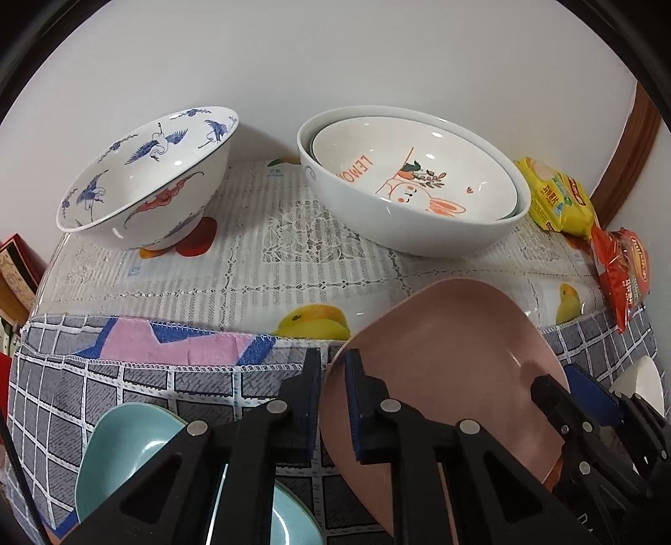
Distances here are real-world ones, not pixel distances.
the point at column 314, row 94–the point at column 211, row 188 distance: 15.6 cm
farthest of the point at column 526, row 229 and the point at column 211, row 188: The point at column 526, row 229
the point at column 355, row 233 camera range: 20.7 cm
